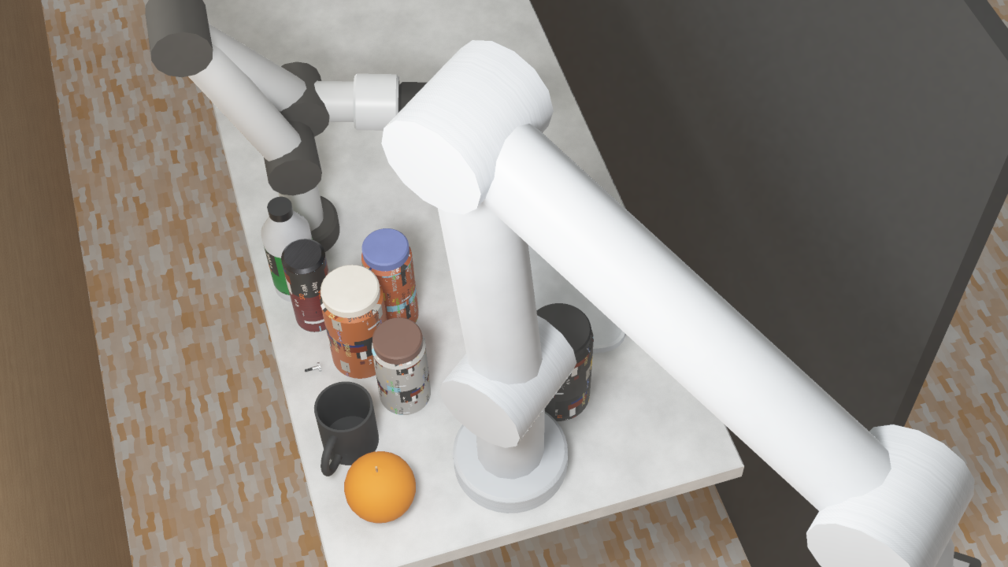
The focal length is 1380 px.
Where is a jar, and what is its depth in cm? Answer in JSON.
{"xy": [401, 366], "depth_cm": 158.9}
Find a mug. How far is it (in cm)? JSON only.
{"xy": [345, 414], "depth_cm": 167.2}
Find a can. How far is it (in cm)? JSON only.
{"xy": [305, 281], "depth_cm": 165.9}
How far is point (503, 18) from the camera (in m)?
2.078
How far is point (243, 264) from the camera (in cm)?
276.5
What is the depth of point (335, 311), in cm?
159.8
